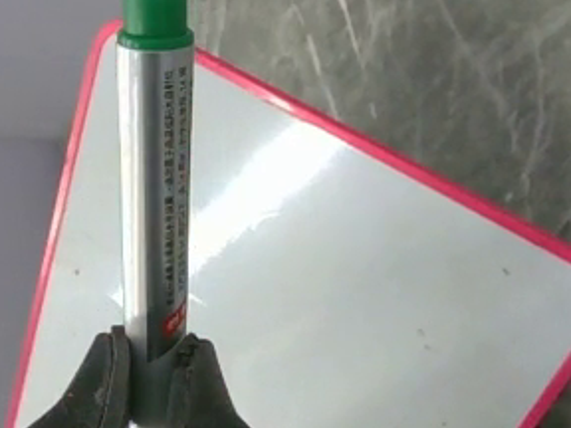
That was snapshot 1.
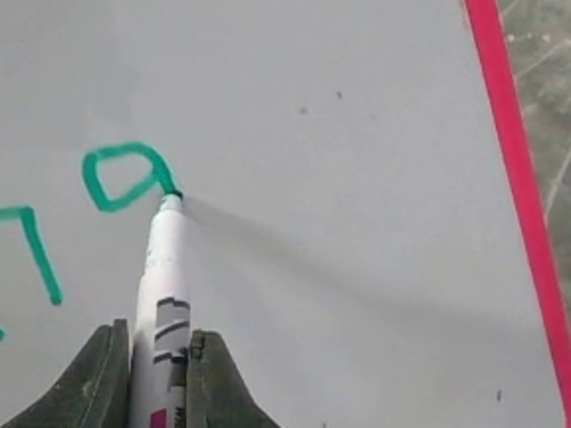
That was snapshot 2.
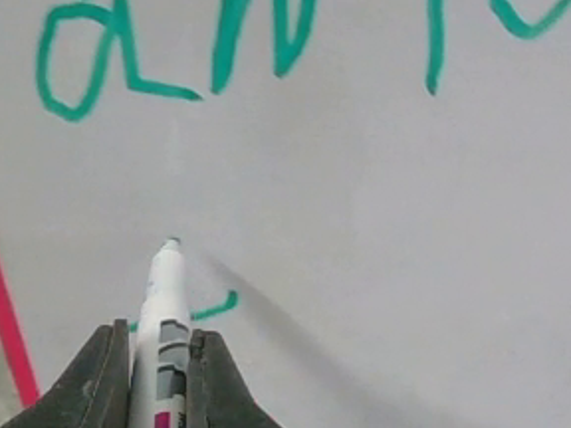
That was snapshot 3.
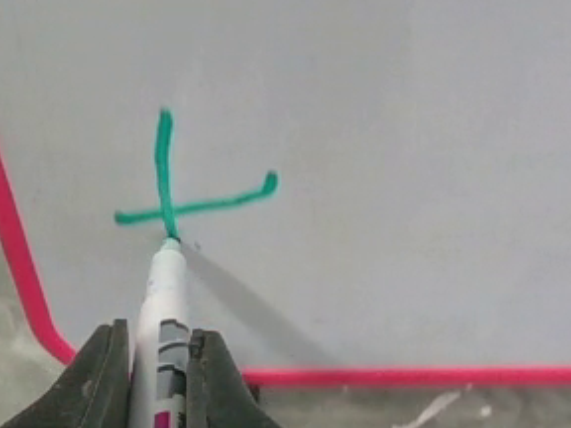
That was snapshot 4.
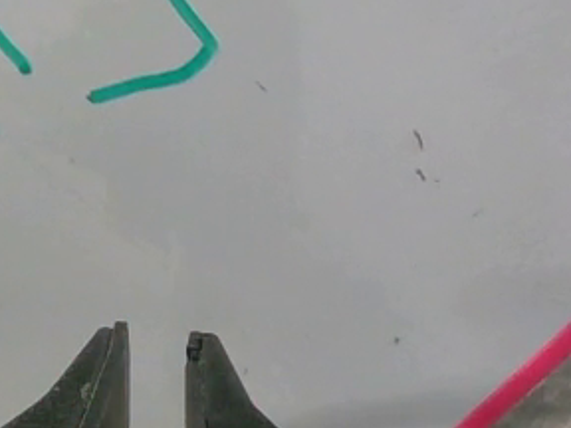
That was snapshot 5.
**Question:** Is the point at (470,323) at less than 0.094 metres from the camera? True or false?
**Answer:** false

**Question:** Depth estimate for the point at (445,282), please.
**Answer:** roughly 0.201 metres

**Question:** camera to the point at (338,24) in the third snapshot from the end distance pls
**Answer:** roughly 0.178 metres

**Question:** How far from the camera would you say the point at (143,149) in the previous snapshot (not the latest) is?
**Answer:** roughly 0.181 metres

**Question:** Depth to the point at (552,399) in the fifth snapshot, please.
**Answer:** roughly 0.231 metres

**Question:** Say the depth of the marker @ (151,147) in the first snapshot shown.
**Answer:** roughly 0.124 metres

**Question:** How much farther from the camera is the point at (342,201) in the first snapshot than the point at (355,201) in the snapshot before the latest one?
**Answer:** 0.220 metres

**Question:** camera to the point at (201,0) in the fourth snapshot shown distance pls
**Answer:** roughly 0.158 metres

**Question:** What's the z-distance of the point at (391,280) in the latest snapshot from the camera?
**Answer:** roughly 0.200 metres

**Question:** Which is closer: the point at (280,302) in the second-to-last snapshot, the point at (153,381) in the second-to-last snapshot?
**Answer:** the point at (153,381) in the second-to-last snapshot

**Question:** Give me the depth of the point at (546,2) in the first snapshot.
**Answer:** roughly 0.440 metres

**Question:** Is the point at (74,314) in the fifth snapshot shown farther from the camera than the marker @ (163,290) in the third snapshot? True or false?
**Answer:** true

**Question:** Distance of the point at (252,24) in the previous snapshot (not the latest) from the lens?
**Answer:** roughly 0.161 metres

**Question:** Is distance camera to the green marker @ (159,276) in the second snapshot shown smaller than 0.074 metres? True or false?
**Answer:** false

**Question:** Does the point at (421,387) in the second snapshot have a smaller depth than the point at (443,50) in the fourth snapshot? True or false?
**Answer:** false

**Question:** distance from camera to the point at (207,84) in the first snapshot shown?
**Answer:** roughly 0.421 metres

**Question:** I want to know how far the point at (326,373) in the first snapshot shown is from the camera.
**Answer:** roughly 0.447 metres

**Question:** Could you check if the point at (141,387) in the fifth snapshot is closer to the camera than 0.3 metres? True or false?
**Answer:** true

